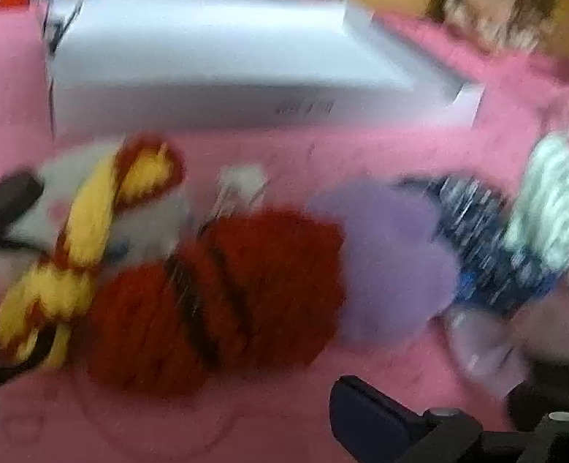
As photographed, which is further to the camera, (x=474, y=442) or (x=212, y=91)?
(x=212, y=91)

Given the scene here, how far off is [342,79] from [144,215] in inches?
11.30

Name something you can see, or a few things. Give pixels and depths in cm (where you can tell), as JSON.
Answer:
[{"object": "yellow-red knit band", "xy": [95, 241]}, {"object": "red crochet scrunchie", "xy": [212, 298], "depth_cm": 15.7}]

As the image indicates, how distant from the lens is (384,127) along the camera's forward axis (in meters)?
0.359

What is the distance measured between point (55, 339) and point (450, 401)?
0.473ft

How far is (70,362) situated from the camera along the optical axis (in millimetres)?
172

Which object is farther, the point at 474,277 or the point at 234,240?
the point at 474,277

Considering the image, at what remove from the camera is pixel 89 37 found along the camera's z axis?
0.411 metres

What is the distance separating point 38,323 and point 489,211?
20.1 centimetres

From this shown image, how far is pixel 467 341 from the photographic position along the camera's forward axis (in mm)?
209

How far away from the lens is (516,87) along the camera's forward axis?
0.529 metres

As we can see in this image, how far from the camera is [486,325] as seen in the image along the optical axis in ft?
0.703

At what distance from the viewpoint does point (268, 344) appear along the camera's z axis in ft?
0.547

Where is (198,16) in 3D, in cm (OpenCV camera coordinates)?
(-7.3, -20.0, 47.5)

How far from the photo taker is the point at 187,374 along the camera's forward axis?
15.4cm

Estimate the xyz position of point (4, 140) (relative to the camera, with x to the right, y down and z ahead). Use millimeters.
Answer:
(-155, -53, 275)

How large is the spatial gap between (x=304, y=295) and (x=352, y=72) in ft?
1.040

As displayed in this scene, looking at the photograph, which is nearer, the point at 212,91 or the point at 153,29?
the point at 212,91
